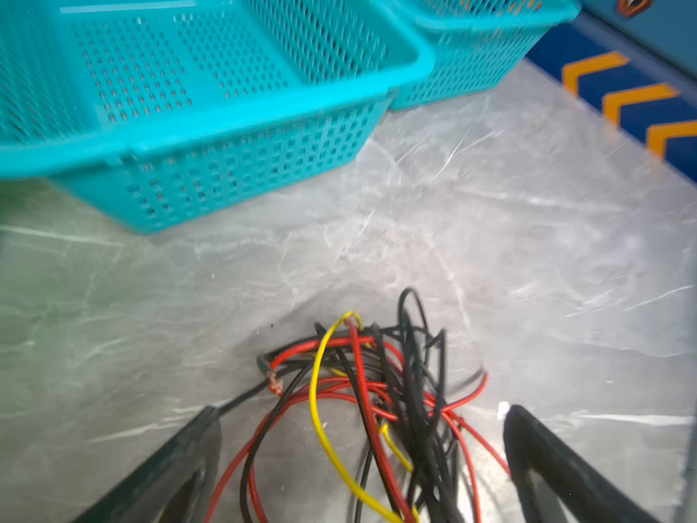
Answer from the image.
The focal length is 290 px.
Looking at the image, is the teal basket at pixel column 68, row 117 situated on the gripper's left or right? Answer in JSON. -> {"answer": "left"}
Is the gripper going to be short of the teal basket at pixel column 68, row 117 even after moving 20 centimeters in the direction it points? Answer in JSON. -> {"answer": false}
